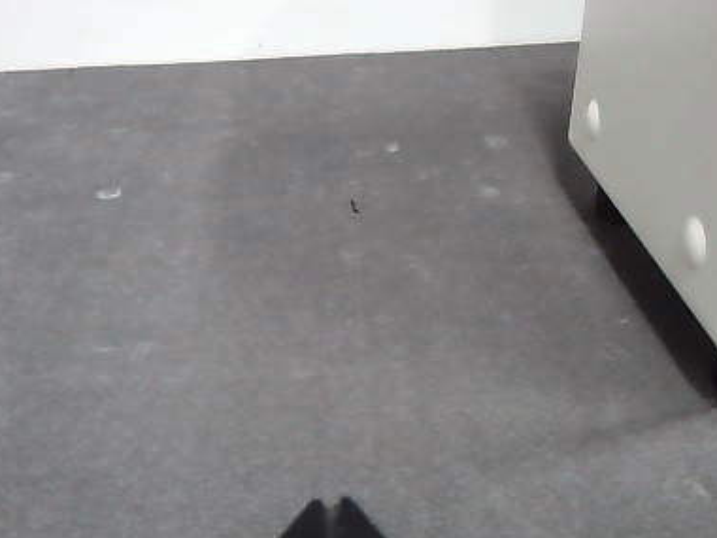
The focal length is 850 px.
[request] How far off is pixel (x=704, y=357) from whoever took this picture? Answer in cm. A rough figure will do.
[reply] 35 cm
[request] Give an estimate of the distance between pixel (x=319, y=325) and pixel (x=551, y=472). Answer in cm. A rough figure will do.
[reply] 13 cm
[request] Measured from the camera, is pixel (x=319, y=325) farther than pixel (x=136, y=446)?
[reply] yep
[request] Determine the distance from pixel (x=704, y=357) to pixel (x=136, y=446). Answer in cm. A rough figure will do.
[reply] 23 cm
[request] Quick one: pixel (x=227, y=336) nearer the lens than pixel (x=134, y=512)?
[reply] nope
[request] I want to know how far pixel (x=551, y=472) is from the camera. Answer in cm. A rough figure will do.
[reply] 29 cm
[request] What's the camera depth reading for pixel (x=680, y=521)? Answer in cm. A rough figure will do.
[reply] 27 cm
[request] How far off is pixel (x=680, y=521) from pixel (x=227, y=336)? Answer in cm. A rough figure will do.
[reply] 19 cm
